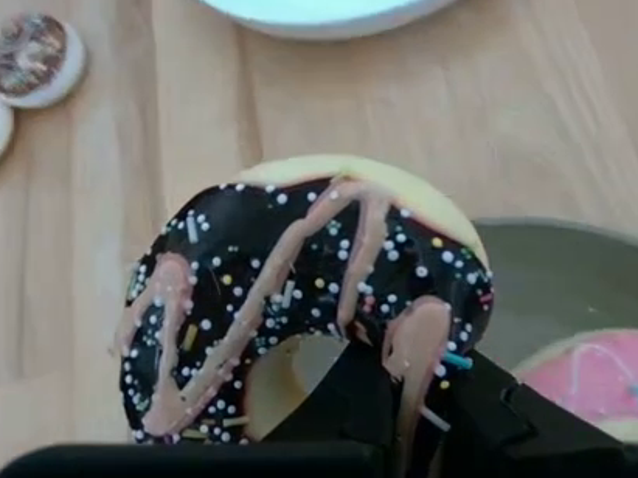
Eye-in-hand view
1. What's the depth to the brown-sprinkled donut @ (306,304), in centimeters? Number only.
8.7
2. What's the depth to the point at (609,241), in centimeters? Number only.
14.8
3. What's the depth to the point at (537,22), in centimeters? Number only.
19.1
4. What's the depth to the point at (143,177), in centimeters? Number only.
22.6
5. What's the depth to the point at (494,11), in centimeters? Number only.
19.9
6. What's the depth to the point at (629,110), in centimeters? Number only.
16.8
